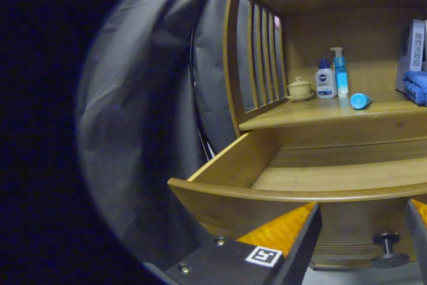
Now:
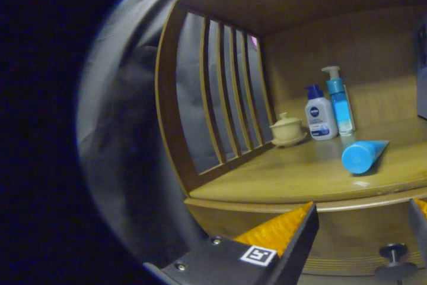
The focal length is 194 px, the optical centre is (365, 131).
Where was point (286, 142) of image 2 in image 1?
[298, 98]
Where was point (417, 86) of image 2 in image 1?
[397, 68]
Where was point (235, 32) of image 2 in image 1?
[267, 13]
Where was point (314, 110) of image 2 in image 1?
[322, 77]
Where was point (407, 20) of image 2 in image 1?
[399, 18]
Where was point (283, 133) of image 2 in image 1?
[297, 91]
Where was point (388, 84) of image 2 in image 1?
[376, 64]
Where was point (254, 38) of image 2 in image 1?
[277, 18]
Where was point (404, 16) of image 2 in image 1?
[397, 15]
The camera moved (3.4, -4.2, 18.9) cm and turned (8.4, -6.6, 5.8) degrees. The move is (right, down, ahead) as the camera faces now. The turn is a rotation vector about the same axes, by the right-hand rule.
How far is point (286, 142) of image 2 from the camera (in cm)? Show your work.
Same point in image 1: (298, 98)
Lens distortion: too large to triangulate
Depth ≈ 41.5 cm
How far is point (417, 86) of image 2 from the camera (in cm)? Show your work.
Same point in image 1: (397, 68)
Lens distortion: too large to triangulate
Depth ≈ 48.0 cm
